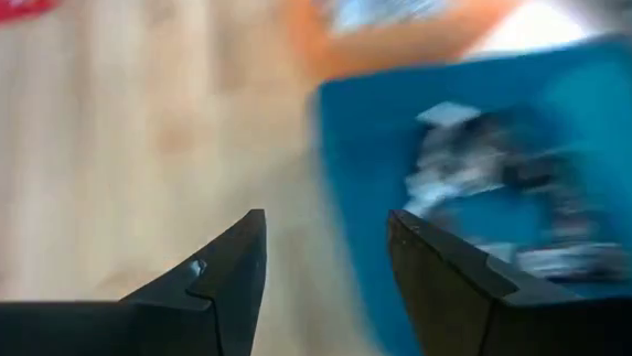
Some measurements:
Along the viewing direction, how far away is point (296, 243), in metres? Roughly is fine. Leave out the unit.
0.26

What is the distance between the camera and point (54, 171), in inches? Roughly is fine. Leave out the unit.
10

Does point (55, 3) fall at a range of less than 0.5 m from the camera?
yes

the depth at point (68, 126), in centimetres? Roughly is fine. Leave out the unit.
27

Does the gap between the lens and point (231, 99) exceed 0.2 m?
yes

